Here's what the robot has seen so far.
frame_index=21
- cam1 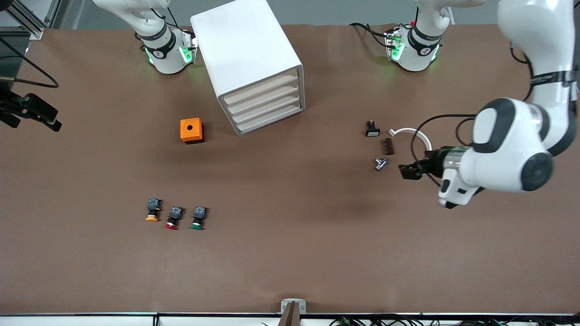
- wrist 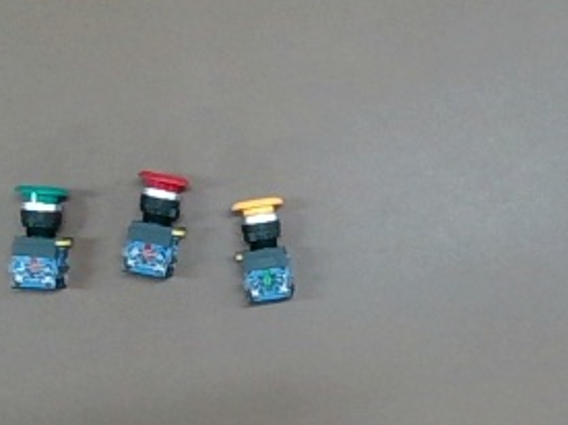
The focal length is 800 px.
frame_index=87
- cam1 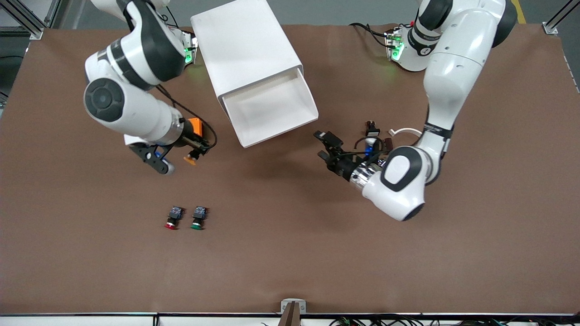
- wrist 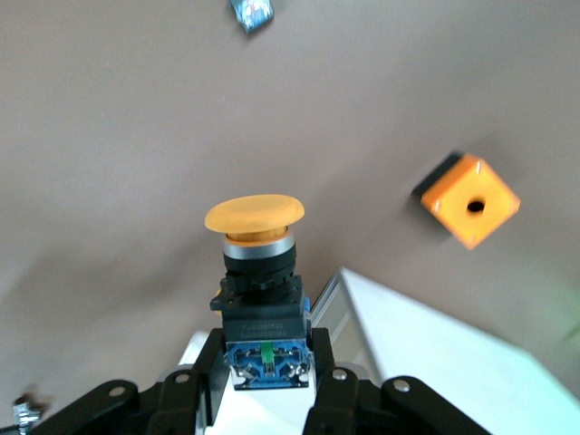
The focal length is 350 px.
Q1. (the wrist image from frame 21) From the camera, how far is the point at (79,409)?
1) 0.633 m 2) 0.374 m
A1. 1

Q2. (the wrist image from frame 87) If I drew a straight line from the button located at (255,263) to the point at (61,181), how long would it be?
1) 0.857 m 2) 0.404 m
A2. 2

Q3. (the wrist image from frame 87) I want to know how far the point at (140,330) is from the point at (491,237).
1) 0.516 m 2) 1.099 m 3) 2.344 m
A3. 1

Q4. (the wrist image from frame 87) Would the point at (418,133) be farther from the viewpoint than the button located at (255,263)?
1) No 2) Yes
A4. 2

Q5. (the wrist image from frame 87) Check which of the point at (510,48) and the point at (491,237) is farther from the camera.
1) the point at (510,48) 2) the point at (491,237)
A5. 2

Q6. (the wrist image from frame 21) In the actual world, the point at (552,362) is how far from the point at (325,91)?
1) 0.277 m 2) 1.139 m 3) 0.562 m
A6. 1

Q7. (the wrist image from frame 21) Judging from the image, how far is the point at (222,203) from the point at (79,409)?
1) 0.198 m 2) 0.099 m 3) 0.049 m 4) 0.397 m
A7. 1

